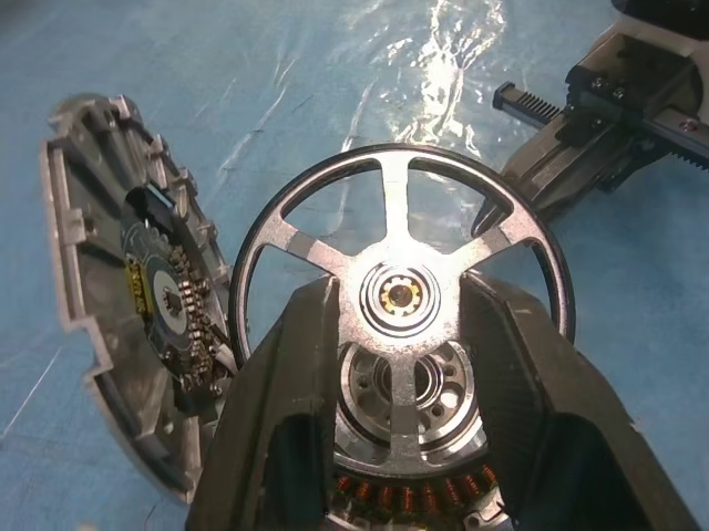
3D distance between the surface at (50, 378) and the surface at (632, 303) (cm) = 25
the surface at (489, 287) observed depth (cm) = 8
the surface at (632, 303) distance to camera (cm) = 19
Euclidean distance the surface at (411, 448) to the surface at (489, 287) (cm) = 4
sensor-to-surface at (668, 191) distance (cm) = 23
